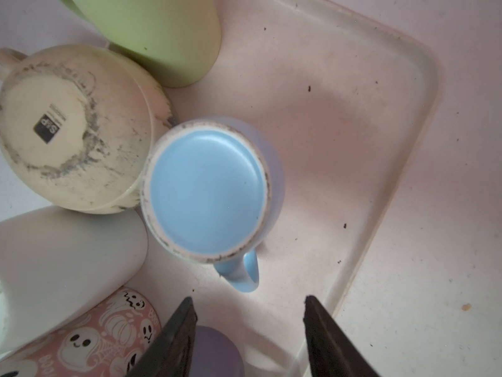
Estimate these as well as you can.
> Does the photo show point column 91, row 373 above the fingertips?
No.
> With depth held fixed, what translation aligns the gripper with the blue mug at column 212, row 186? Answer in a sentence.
Along its own axes, the gripper should go toward the blue mug at column 212, row 186 by 1.3 centimeters to the left and 4.7 centimeters up.
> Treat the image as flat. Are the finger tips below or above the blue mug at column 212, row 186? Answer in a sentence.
In the image, the finger tips are below the blue mug at column 212, row 186.
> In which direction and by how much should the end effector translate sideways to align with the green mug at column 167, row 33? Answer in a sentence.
Measured sideways from the fingers, the position of the green mug at column 167, row 33 is 4.6 centimeters to the left.
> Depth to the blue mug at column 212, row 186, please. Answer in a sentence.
The depth of the blue mug at column 212, row 186 is 9.1 centimeters.
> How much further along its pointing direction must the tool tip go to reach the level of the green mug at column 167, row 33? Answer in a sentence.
The remaining forward travel before the fingers are even with the green mug at column 167, row 33 is 9.3 centimeters.
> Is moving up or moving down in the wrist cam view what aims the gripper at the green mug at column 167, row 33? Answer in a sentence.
The gripper, to aim squarely at the green mug at column 167, row 33, must move in the image up.
